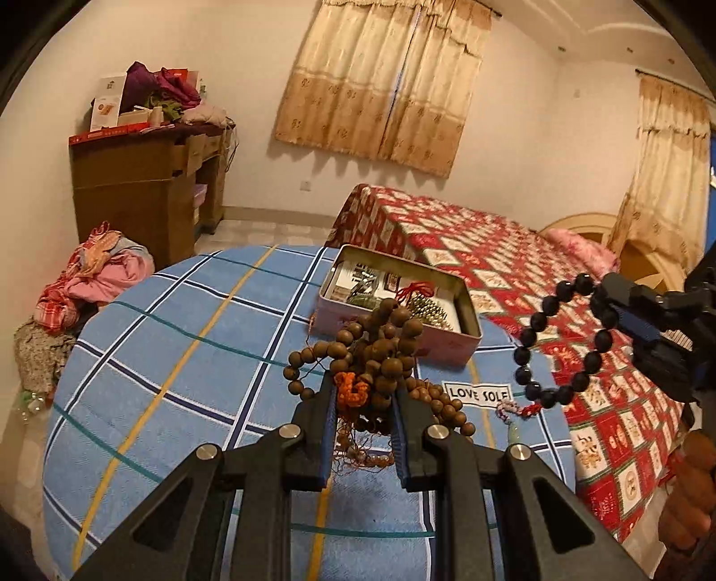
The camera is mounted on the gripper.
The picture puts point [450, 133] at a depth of 1.91 m.
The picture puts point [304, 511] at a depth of 0.15 m.
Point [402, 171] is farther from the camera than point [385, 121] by 0.35 m.
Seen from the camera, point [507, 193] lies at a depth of 2.38 m.
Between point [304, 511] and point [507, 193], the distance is 3.02 m.
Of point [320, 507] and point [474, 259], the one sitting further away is point [474, 259].
